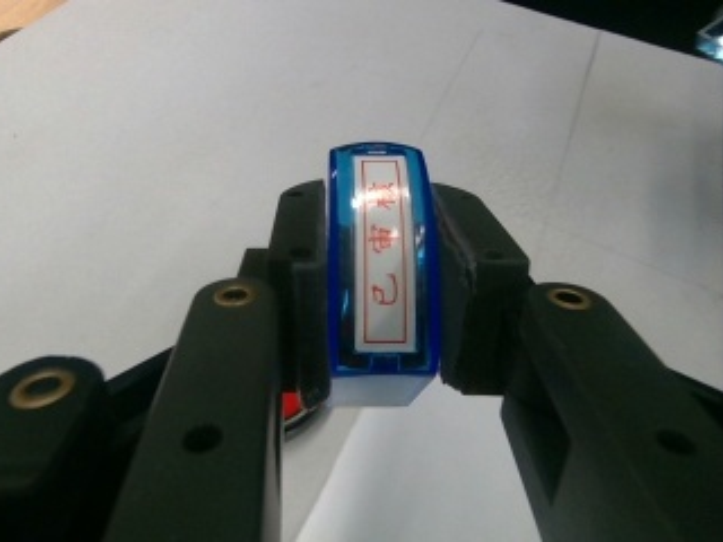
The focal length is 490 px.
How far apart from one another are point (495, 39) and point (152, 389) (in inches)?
16.48

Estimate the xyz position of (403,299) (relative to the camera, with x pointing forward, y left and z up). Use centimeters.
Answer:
(10.0, -0.8, -0.6)

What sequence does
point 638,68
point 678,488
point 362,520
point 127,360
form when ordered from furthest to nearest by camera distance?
point 638,68, point 127,360, point 362,520, point 678,488

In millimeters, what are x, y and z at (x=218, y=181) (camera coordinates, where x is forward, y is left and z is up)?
(284, 84, 52)

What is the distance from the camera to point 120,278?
24.1 cm

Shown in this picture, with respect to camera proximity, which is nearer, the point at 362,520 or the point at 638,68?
the point at 362,520

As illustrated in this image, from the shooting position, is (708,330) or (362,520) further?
(708,330)

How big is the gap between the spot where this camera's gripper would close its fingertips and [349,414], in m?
0.130

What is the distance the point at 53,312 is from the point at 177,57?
0.210 m

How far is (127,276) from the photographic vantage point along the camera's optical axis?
0.242 m

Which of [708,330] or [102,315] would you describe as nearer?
[102,315]

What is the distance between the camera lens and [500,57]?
39.4 cm

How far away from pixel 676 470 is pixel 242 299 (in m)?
0.061

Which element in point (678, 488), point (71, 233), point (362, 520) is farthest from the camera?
point (71, 233)

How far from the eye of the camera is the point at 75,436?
2.14 inches

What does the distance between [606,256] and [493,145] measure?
0.334ft

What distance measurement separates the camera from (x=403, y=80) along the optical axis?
0.361 meters

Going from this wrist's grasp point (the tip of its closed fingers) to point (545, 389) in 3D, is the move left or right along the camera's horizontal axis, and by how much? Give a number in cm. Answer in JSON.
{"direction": "right", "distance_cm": 2.8}

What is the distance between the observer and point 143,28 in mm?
358

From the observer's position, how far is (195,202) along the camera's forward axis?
27.4 cm

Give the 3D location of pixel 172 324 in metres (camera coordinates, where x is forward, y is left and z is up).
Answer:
(0.231, 0.091, -0.025)

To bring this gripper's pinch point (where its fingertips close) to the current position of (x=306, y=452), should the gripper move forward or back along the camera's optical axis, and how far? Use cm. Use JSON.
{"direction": "forward", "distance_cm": 9.9}

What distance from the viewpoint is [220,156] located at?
295 millimetres

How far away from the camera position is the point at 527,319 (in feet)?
0.260

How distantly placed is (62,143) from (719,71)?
19.97 inches

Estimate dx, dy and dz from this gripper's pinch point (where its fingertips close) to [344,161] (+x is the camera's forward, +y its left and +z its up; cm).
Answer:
(0.2, 0.4, 2.0)

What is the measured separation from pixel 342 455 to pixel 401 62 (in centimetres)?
29.2
